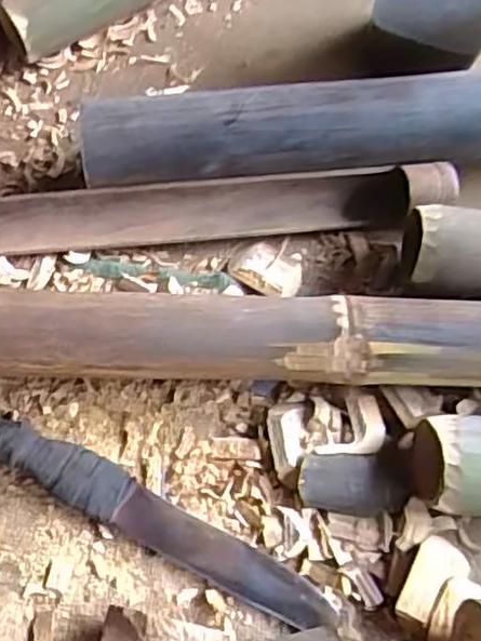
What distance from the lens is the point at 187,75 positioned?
0.594m

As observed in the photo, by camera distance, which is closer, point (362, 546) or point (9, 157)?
point (362, 546)

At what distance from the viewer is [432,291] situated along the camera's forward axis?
492 mm

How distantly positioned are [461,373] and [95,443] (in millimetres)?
250

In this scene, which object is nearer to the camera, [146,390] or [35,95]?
[146,390]

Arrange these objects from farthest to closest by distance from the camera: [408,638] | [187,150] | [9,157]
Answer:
[9,157], [187,150], [408,638]

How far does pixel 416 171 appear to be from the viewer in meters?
0.521

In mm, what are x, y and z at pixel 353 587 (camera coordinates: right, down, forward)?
(71, 169, 455)

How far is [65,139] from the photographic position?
1.883 feet

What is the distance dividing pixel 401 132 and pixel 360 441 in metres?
0.226

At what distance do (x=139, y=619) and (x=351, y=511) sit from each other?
15.3 centimetres

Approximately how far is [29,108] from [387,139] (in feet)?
1.014

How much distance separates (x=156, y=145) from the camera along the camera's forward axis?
0.502 meters

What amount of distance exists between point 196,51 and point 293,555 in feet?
1.385

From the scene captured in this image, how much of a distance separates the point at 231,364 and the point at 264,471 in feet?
0.261

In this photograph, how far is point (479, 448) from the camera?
43.5 centimetres

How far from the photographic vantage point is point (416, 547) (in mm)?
455

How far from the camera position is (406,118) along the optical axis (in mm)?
507

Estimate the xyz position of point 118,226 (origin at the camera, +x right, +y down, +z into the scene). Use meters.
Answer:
(-0.097, -0.075, 0.533)

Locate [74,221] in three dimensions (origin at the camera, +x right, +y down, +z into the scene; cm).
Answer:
(-13.2, -7.9, 53.0)

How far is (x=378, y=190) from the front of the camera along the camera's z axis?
21.42 inches

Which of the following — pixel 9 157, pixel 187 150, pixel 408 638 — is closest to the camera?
pixel 408 638
